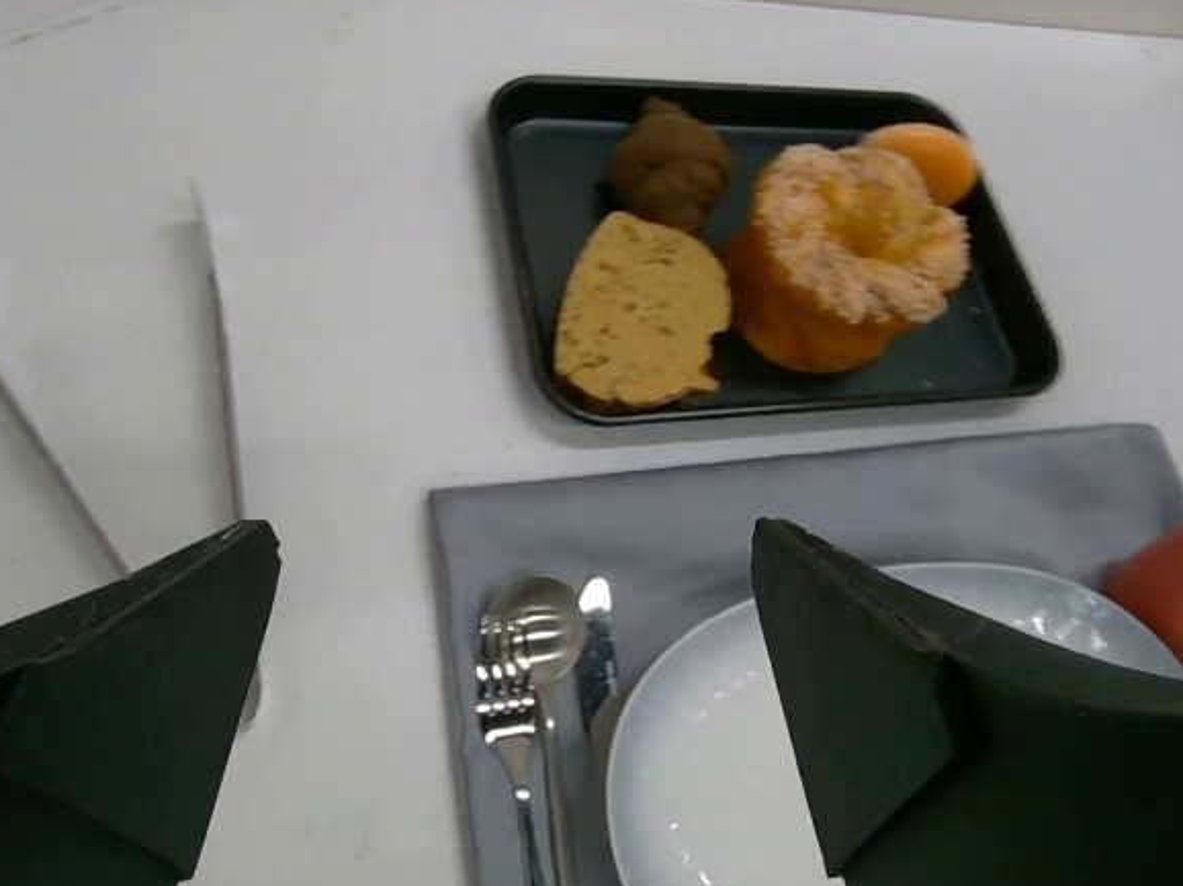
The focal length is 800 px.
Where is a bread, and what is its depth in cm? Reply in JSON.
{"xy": [645, 303], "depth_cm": 43.1}
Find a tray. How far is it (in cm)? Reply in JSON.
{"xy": [555, 125], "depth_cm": 51.6}
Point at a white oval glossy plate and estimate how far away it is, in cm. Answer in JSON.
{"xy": [713, 837], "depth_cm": 34.6}
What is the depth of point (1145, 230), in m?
0.59
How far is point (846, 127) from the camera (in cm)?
56.3
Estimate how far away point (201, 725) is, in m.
0.12
